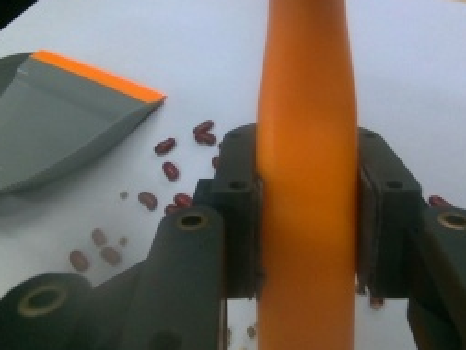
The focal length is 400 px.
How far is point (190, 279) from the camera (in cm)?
5.6
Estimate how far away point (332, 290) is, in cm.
8.4
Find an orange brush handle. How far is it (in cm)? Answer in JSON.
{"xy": [308, 126], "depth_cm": 8.4}
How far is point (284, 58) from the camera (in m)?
0.087
